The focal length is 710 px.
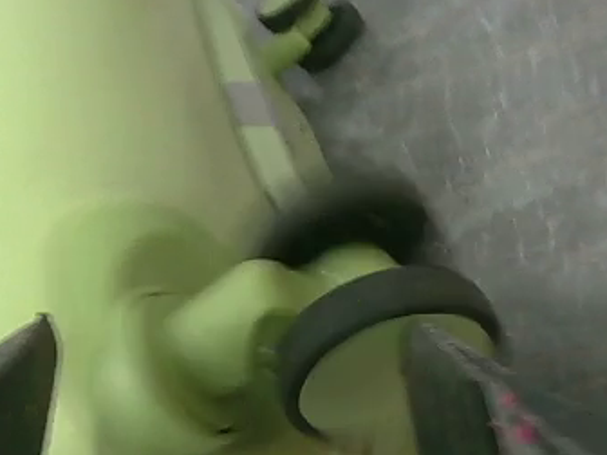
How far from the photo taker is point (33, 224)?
20.5cm

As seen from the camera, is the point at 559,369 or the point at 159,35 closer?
the point at 159,35

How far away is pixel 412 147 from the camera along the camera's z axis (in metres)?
0.426

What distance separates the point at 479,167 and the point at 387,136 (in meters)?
0.068

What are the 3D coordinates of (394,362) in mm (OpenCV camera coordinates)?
(23, 34, 180)

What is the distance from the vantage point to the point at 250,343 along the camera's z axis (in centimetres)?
17.1

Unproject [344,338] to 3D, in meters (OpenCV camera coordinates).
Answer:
(0.009, 0.026, 0.167)

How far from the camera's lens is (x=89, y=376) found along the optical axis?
0.553 ft

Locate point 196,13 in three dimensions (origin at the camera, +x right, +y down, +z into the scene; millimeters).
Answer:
(-50, -99, 325)

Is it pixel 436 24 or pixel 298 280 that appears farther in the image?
pixel 436 24

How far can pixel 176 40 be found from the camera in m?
0.294

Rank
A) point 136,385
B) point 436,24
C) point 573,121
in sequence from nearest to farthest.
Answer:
point 136,385
point 573,121
point 436,24

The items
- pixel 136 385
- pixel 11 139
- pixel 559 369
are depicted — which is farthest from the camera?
pixel 559 369

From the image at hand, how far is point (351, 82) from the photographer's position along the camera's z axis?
47.8cm

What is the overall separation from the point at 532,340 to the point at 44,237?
23.2 cm

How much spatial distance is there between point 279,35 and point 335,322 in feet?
1.151

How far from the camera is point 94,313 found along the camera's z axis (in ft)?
0.581

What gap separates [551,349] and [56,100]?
23.9 centimetres

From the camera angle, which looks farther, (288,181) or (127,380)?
(288,181)

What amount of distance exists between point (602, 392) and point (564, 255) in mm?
67

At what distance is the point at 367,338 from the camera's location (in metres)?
0.168

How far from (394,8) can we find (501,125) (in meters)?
0.135

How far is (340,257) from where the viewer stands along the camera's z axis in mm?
201
